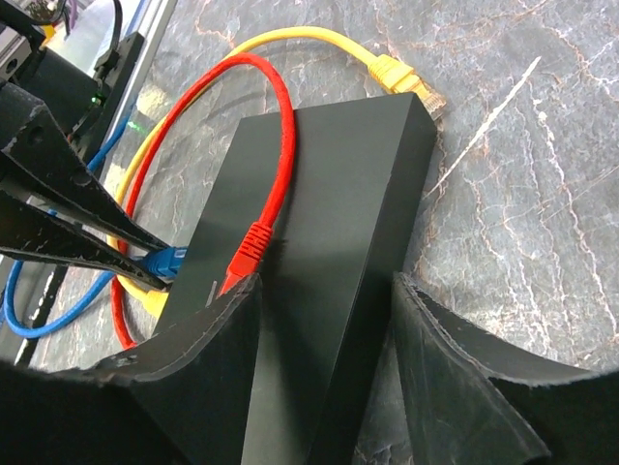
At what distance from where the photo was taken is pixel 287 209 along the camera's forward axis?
16.9 centimetres

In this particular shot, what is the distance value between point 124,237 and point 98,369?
0.148 meters

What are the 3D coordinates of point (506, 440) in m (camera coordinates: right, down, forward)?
(0.028, 0.029, 0.057)

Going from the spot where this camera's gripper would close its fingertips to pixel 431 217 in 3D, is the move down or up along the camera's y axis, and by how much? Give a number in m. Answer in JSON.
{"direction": "up", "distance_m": 0.023}

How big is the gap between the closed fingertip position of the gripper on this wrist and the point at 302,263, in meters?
0.011

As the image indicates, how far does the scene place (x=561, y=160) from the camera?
136 millimetres

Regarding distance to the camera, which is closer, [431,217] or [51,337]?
[431,217]

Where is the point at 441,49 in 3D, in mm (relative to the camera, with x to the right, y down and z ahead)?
(61, -84, 189)

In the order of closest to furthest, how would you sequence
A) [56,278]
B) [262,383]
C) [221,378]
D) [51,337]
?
[221,378]
[262,383]
[51,337]
[56,278]

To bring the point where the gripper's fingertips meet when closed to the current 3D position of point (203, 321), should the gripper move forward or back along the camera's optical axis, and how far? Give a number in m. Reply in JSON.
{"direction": "back", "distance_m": 0.049}

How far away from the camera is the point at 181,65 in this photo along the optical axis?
1.197ft

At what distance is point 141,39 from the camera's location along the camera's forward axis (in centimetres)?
44.5

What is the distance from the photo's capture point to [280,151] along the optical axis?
187 millimetres

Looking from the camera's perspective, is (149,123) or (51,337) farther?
(149,123)

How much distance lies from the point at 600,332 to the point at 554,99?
0.084m

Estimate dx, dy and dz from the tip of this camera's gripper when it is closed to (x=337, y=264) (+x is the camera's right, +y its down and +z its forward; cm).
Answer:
(0.4, -0.7, -0.6)

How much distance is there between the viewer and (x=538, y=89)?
0.151 meters

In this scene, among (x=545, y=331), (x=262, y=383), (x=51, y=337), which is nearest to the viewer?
(x=545, y=331)

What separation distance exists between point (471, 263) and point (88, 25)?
69.6 cm

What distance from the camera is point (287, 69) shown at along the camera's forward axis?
0.260m

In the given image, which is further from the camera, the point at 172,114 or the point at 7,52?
the point at 172,114

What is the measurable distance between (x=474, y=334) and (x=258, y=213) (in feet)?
0.364

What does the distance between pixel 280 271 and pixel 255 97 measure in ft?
0.499

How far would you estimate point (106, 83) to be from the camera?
43.1 cm

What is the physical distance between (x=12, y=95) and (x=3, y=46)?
2.1cm

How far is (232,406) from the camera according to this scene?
0.350 ft

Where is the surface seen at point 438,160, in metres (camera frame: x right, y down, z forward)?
(0.052, -0.029, 0.165)
